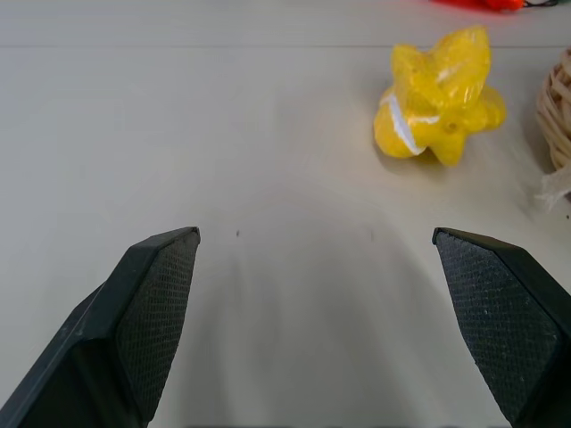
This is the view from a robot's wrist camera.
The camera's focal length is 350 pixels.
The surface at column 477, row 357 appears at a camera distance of eight centimetres.
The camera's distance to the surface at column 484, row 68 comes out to sixteen centimetres.
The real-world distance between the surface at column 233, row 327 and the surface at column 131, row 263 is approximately seven centimetres.
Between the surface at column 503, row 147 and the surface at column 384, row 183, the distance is nine centimetres.
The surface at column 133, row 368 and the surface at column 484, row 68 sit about eighteen centimetres from each other.
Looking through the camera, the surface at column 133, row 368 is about six centimetres away.
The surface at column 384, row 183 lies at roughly nineteen centimetres from the camera.
